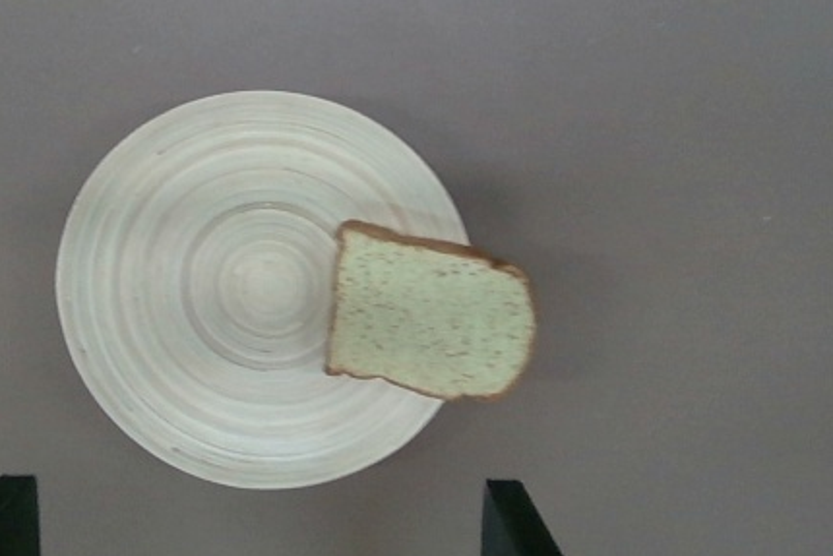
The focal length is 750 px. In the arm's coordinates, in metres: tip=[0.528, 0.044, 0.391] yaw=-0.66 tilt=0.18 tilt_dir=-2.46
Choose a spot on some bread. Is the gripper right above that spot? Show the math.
Bread: at (432, 316)
Going straight down, the gripper lands at: (318, 159)
Gap right in the picture ≈ 0.079 m
Gap up in the picture ≈ -0.105 m
Picture right, in the arm's axes = (cos(yaw), sin(yaw)) = (cos(-0.66), sin(-0.66)) = (0.790, -0.613)
Picture up, in the arm's axes = (-sin(yaw), cos(yaw)) = (0.613, 0.790)
Move = gap right * picture right + gap up * picture up = 0.079 * (0.790, -0.613) + (-0.105) * (0.613, 0.790) = (-0.002, -0.131) m
Goal = tip + move = (0.528, 0.044) + (-0.002, -0.131) = (0.526, -0.087) m
Length of the move = sqrt((-0.002)^2 + (-0.131)^2) = 0.131 m
Lined up (within 0.02 m)? 0.131 >= 0.02, so no
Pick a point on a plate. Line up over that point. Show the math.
Plate: at (196, 260)
Going straight down, the gripper lands at: (318, 159)
Gap right in the picture ≈ -0.092 m
Gap up in the picture ≈ -0.077 m
Picture right, in the arm's axes = (cos(yaw), sin(yaw)) = (cos(-0.66), sin(-0.66)) = (0.790, -0.613)
Picture up, in the arm's axes = (-sin(yaw), cos(yaw)) = (0.613, 0.790)
Move = gap right * picture right + gap up * picture up = -0.092 * (0.790, -0.613) + (-0.077) * (0.613, 0.790) = (-0.120, -0.004) m
Goal = tip + move = (0.528, 0.044) + (-0.120, -0.004) = (0.408, 0.040) m
Length of the move = sqrt((-0.120)^2 + (-0.004)^2) = 0.120 m
Lined up already (within 0.02 m)? 0.120 >= 0.02, so no
